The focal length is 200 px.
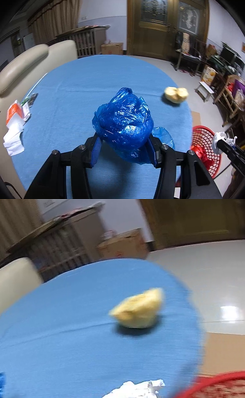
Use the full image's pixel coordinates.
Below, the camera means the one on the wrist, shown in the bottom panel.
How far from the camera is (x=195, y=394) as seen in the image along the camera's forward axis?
23.2cm

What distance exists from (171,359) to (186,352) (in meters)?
0.026

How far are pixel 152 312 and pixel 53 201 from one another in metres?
2.919

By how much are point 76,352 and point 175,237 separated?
2.486 m

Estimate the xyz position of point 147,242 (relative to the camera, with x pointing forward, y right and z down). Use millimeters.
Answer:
(2613, 327, -770)

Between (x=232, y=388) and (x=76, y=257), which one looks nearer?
(x=232, y=388)

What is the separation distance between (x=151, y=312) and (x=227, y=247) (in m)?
2.228

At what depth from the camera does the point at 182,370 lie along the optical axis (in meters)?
0.228

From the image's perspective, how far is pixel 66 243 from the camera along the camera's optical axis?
7.120ft

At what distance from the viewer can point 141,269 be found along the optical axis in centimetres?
53.4

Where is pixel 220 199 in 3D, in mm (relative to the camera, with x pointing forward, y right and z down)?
(2021, 1136, -1297)

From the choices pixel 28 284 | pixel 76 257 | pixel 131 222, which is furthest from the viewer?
pixel 131 222

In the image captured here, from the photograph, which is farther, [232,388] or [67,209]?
[67,209]

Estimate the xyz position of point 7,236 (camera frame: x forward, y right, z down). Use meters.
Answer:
(3.014, -1.984, -1.237)

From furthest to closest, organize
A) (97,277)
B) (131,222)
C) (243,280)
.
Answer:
1. (131,222)
2. (243,280)
3. (97,277)

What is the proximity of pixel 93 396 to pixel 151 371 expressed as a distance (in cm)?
8.1

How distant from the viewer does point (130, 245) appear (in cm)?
222.7

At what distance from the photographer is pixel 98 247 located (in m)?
2.324

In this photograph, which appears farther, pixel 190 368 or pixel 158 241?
pixel 158 241

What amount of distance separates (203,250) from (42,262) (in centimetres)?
193.3

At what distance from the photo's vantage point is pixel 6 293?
0.917m

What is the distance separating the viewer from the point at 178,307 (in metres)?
0.327

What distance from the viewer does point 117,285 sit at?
49.6cm
